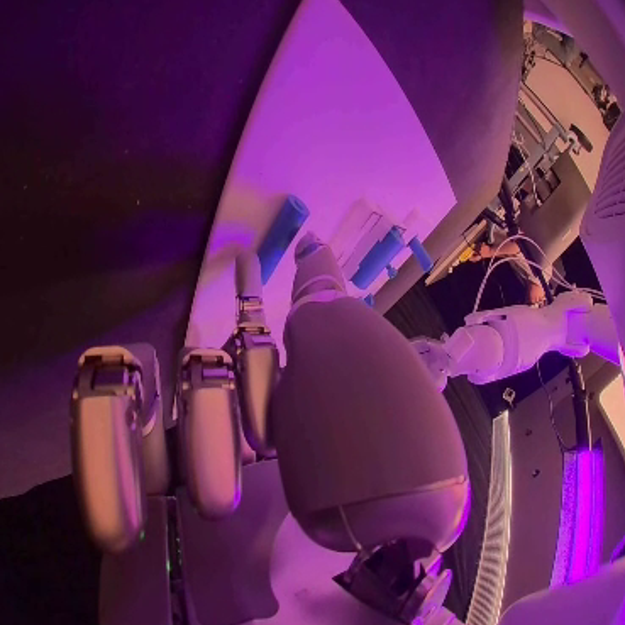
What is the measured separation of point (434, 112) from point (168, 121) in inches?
6.83

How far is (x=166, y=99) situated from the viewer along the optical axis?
5.6 centimetres

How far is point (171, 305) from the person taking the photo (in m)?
0.13

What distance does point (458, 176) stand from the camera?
0.26m

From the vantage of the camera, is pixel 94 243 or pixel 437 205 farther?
pixel 437 205

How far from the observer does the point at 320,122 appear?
0.320 feet

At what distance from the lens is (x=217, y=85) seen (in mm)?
63

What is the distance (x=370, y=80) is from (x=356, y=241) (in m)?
0.11

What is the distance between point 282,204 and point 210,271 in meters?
0.05

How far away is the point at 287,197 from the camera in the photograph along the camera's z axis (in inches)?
4.81

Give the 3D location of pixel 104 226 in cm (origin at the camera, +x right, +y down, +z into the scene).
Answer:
(-8.6, -3.1, 6.8)

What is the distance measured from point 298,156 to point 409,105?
0.267 ft

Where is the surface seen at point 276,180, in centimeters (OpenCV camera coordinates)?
(-1.7, -5.5, 10.9)

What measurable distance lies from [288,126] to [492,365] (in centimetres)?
43.5

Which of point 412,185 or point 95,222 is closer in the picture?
point 95,222

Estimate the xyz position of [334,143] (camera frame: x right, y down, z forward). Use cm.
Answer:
(1.3, -7.4, 11.2)

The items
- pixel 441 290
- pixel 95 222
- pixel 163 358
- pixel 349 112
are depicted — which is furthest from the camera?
pixel 441 290

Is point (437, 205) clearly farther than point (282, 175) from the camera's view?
Yes

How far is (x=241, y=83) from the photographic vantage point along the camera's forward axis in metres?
0.07

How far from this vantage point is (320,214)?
153mm

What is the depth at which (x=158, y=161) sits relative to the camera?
0.226 ft

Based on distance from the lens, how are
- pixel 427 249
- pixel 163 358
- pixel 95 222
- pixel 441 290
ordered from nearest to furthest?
pixel 95 222 → pixel 163 358 → pixel 427 249 → pixel 441 290

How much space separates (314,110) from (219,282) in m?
0.10
